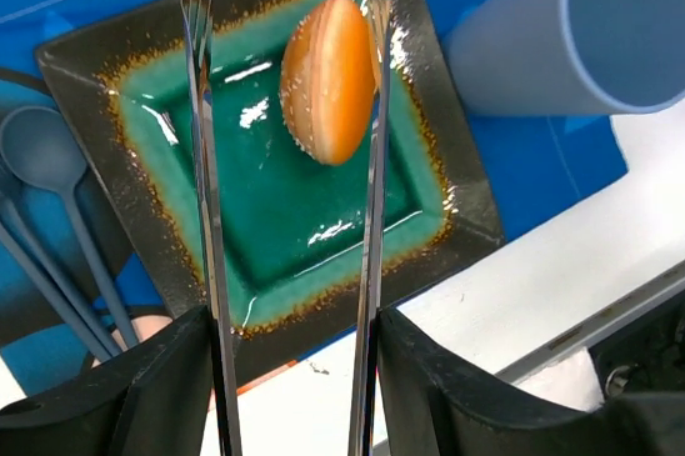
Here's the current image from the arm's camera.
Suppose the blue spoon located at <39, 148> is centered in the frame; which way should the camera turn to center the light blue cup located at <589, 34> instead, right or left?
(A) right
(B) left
(A) right
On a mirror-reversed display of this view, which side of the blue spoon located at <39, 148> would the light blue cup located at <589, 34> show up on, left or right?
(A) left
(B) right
(A) left
